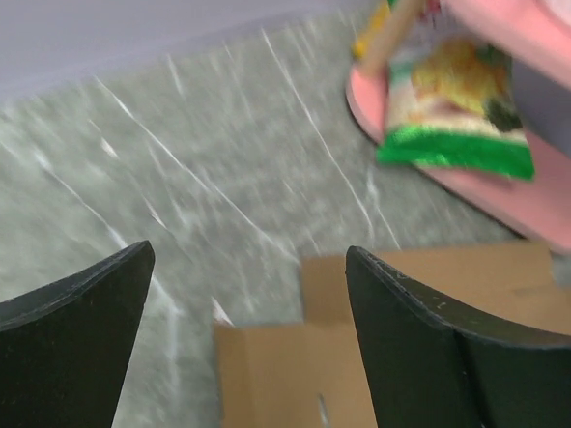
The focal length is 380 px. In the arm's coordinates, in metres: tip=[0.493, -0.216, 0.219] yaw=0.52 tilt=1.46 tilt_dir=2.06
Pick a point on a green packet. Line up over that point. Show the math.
Green packet: at (451, 116)
Where the gripper would land: (196, 355)
Error right in the picture ~ 0.238 m
Error up in the picture ~ 0.241 m
Picture right, in the arm's axes = (cos(yaw), sin(yaw)) = (cos(0.52), sin(0.52)) = (0.868, 0.497)
Picture up, in the arm's axes = (-sin(yaw), cos(yaw)) = (-0.497, 0.868)
Move = error right * picture right + error up * picture up = 0.238 * (0.868, 0.497) + 0.241 * (-0.497, 0.868) = (0.087, 0.327) m
New position = tip + move = (0.493, -0.216) + (0.087, 0.327) = (0.580, 0.111) m
Length of the move = sqrt(0.087**2 + 0.327**2) = 0.338 m
Already lined up (within 0.02 m)? 0.338 >= 0.02, so no
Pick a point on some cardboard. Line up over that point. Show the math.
Cardboard: at (293, 380)
Where the gripper would land: (196, 355)
Error right in the picture ~ 0.083 m
Error up in the picture ~ -0.013 m
Picture right, in the arm's axes = (cos(yaw), sin(yaw)) = (cos(0.52), sin(0.52)) = (0.868, 0.497)
Picture up, in the arm's axes = (-sin(yaw), cos(yaw)) = (-0.497, 0.868)
Move = error right * picture right + error up * picture up = 0.083 * (0.868, 0.497) + (-0.013) * (-0.497, 0.868) = (0.079, 0.030) m
New position = tip + move = (0.493, -0.216) + (0.079, 0.030) = (0.572, -0.186) m
Length of the move = sqrt(0.079**2 + 0.030**2) = 0.085 m
Already lined up (within 0.02 m)? 0.085 >= 0.02, so no
